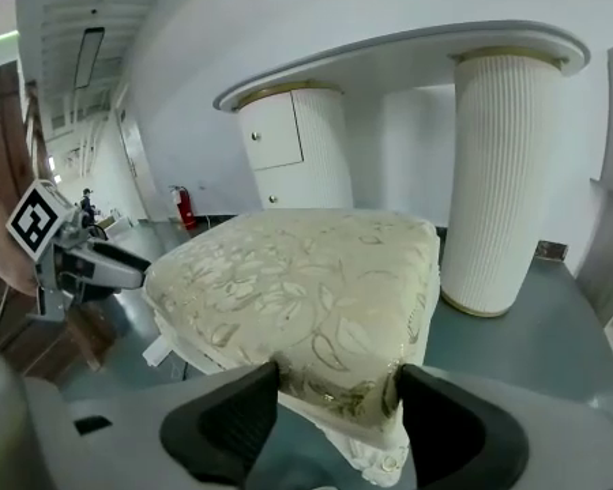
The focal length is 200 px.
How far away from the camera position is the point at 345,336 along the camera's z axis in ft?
0.323

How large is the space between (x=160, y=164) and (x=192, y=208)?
82.1cm

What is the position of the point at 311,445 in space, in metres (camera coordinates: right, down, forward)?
(-0.003, 0.440, 0.334)

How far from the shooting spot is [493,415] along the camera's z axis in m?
0.035

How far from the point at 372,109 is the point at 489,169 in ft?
2.222

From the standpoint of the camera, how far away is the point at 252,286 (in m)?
0.138

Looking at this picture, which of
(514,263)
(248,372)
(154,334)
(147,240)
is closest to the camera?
(248,372)

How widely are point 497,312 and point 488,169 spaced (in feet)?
1.408

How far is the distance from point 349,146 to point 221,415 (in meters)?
1.118

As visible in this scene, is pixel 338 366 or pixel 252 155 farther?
pixel 252 155

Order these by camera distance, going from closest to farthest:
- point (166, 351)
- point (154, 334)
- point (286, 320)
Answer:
point (286, 320)
point (166, 351)
point (154, 334)

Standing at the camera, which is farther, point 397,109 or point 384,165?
point 384,165

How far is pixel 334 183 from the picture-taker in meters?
0.732

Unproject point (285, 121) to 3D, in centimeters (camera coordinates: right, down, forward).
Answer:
(-7.3, -39.1, 60.9)

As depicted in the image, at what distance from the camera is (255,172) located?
755mm

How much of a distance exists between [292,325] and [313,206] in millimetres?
656

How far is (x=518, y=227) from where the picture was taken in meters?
0.339

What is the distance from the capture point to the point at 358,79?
0.590 m

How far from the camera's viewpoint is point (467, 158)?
40.0 centimetres

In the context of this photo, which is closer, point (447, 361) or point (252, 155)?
point (447, 361)

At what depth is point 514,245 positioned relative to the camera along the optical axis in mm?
358

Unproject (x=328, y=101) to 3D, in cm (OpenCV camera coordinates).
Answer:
(6.5, -48.9, 62.3)

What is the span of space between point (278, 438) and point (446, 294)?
64.3 centimetres
